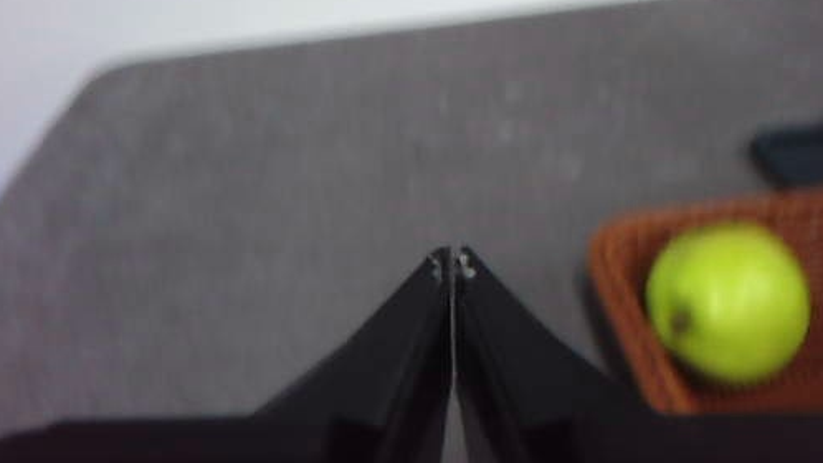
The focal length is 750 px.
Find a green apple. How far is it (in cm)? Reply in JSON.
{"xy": [727, 295], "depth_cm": 34.1}
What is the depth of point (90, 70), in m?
0.84
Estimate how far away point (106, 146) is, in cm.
67.0
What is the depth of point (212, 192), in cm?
59.0
